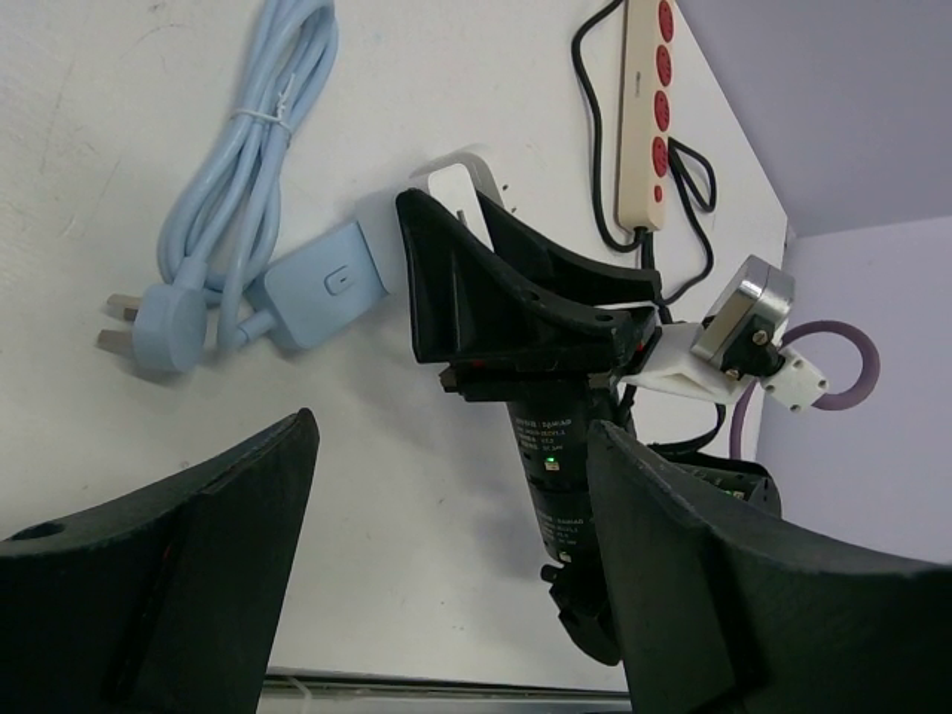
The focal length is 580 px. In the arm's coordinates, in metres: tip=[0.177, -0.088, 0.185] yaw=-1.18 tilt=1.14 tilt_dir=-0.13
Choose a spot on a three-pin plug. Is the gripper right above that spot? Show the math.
Three-pin plug: pixel (155, 327)
Where the gripper would land: (183, 403)
Offset right in the picture ≈ -0.023 m
Offset up in the picture ≈ 0.032 m
Picture right, in the arm's axes = (cos(yaw), sin(yaw)) = (cos(-1.18), sin(-1.18)) = (0.381, -0.925)
Picture up, in the arm's axes = (-sin(yaw), cos(yaw)) = (0.925, 0.381)
Move = offset right · picture right + offset up · picture up = -0.023 · (0.381, -0.925) + 0.032 · (0.925, 0.381) = (0.021, 0.033) m
Goal = tip + move = (0.177, -0.088) + (0.021, 0.033) = (0.198, -0.055) m
Length of the move = √(0.021² + 0.033²) = 0.039 m
Lined up (within 0.02 m)? 0.039 ≥ 0.02, so no
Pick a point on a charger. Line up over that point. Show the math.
Charger: pixel (461, 186)
Where the gripper would land: (183, 403)
Offset right in the picture ≈ 0.098 m
Offset up in the picture ≈ 0.108 m
Picture right, in the arm's axes = (cos(yaw), sin(yaw)) = (cos(-1.18), sin(-1.18)) = (0.381, -0.925)
Picture up, in the arm's axes = (-sin(yaw), cos(yaw)) = (0.925, 0.381)
Move = offset right · picture right + offset up · picture up = 0.098 · (0.381, -0.925) + 0.108 · (0.925, 0.381) = (0.137, -0.050) m
Goal = tip + move = (0.177, -0.088) + (0.137, -0.050) = (0.314, -0.138) m
Length of the move = √(0.137² + (-0.050)²) = 0.146 m
Already lined up (within 0.02 m)? 0.146 ≥ 0.02, so no
